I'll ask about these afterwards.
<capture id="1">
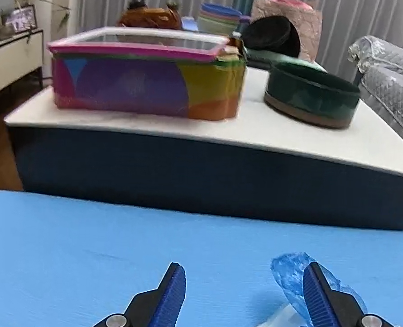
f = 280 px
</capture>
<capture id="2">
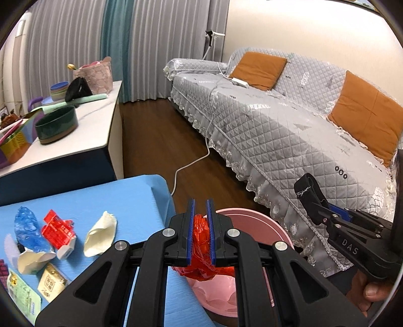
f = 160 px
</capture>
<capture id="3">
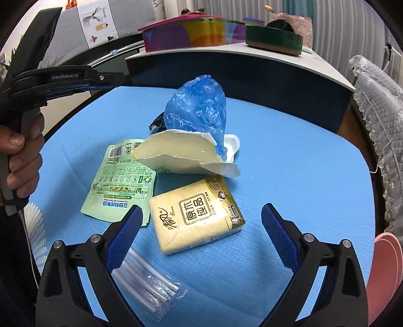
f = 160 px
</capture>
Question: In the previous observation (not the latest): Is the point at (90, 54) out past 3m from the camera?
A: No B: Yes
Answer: A: No

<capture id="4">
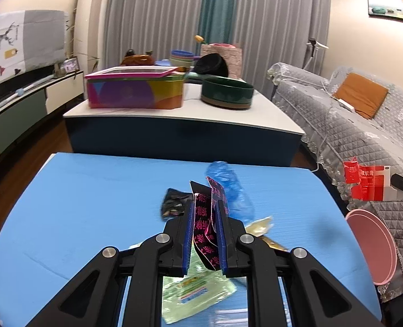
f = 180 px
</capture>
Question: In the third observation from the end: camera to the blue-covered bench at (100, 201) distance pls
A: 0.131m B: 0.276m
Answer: B: 0.276m

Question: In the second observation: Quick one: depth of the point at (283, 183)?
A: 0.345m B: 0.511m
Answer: B: 0.511m

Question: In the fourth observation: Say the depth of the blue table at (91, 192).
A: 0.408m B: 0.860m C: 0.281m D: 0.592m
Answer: C: 0.281m

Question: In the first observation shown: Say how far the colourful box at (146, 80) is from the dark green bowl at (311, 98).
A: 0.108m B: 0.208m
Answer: B: 0.208m

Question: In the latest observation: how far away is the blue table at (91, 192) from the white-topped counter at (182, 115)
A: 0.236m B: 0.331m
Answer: A: 0.236m

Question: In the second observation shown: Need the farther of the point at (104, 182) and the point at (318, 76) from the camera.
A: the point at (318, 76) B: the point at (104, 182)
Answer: A: the point at (318, 76)

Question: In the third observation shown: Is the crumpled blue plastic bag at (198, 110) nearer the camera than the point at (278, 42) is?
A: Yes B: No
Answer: A: Yes

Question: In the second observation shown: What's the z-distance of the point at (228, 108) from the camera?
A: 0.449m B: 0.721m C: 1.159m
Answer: B: 0.721m

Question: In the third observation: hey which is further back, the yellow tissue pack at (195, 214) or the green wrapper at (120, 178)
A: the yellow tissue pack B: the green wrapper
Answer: B: the green wrapper

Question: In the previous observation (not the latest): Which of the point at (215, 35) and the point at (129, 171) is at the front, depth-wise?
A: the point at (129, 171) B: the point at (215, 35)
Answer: A: the point at (129, 171)

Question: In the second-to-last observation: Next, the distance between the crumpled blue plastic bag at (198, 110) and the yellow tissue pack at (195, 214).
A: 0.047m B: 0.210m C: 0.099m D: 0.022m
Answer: C: 0.099m

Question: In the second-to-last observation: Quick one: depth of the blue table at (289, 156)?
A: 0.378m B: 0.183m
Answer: B: 0.183m

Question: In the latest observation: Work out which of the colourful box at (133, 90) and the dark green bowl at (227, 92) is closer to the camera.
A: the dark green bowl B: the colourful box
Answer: B: the colourful box

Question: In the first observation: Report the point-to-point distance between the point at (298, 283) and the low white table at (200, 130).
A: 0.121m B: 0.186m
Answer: B: 0.186m

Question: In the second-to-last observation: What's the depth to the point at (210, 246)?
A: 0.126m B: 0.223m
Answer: A: 0.126m

